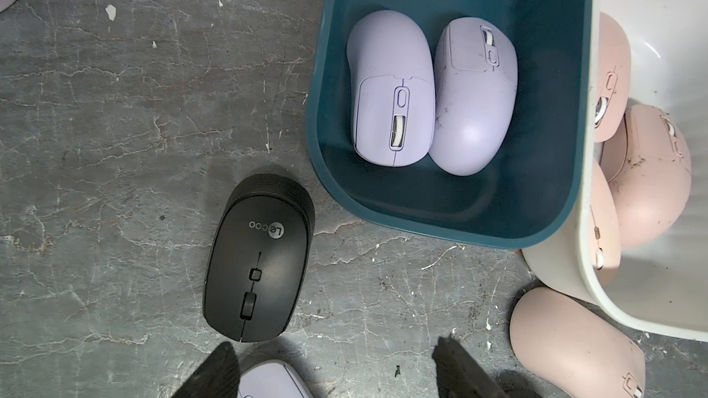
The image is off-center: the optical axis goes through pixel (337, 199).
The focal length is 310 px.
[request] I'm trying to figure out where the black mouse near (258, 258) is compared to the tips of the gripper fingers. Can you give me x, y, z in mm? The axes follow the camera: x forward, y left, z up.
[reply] (87, 47, 13)
